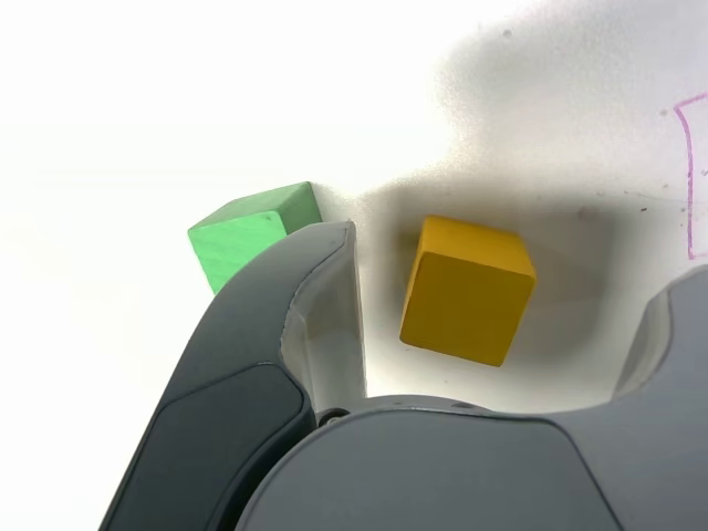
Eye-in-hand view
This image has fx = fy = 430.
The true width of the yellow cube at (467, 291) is 4.1 cm.
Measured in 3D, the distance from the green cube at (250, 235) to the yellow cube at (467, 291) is 8.1 cm.
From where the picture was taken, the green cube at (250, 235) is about 15.9 cm away.
